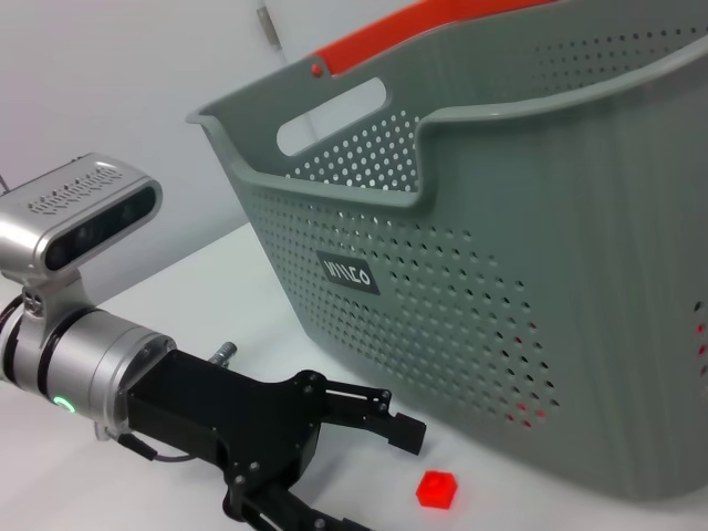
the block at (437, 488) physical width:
21 mm
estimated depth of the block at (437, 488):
350 mm
